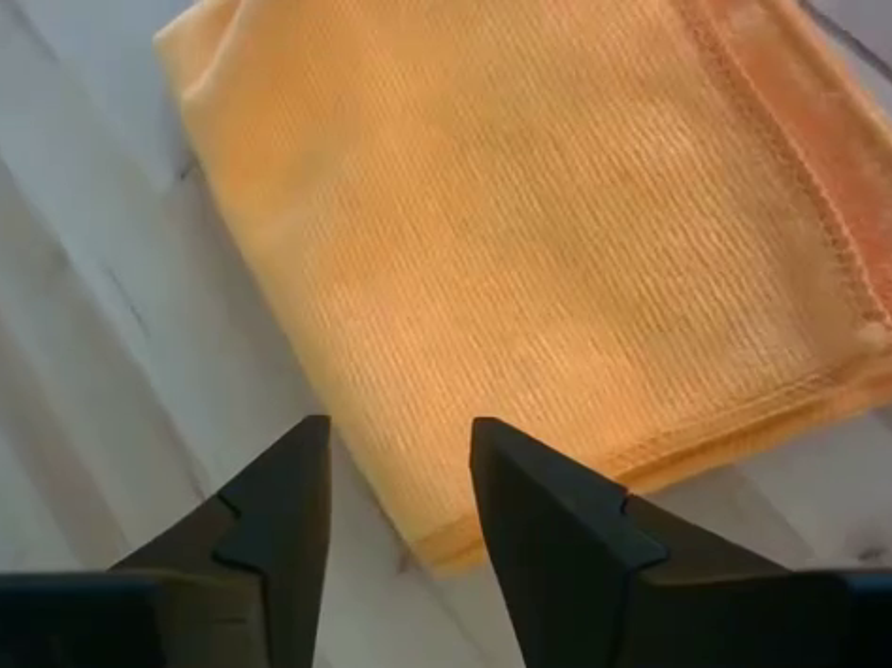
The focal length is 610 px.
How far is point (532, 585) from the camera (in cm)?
8.1
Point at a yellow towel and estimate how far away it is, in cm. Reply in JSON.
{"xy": [594, 225], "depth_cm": 16.0}
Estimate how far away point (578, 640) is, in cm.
7.0
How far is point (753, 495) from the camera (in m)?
0.155
